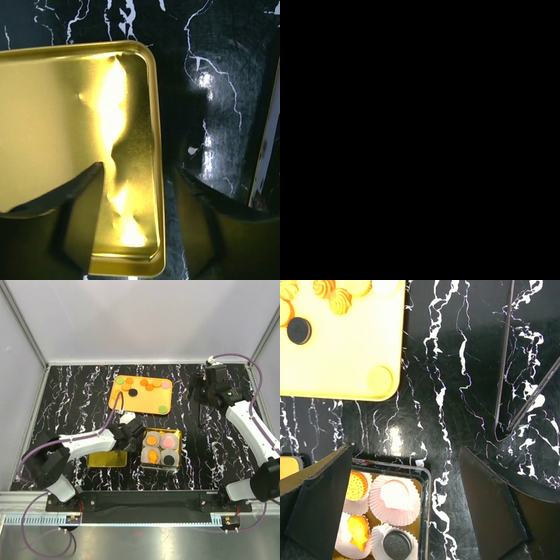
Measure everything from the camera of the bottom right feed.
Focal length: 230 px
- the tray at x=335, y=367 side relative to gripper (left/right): left
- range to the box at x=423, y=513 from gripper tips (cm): 20.1
